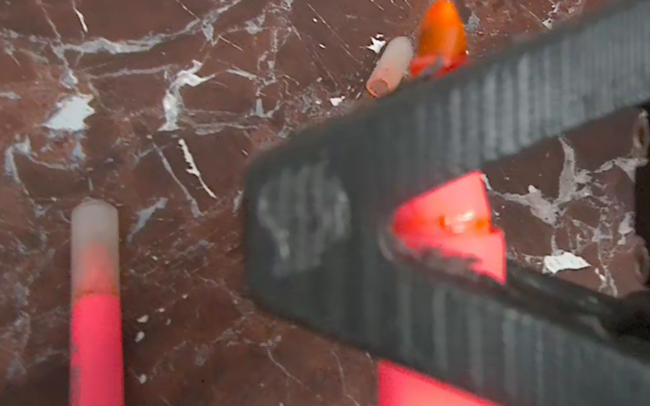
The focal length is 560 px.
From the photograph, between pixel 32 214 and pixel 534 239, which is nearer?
pixel 32 214

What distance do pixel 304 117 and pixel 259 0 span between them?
79 mm

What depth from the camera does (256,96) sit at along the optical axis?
294 millimetres

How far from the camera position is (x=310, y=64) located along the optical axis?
310 mm

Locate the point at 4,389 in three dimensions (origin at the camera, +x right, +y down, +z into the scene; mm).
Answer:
(-103, 57, 220)

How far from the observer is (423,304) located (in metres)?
0.057

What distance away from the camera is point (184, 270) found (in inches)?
9.78

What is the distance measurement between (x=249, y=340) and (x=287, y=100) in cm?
11.5

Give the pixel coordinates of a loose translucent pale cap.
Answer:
[389, 67]

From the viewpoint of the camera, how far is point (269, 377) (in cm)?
23.4

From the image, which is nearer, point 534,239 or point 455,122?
point 455,122

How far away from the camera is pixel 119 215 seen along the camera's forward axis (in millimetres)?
255

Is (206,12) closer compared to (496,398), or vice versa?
(496,398)

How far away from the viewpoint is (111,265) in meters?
0.234

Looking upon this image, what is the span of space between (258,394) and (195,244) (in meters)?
0.064

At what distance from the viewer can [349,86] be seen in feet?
1.012

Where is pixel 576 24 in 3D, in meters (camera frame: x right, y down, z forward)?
(0.024, -0.016, 0.049)

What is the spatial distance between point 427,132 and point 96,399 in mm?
188
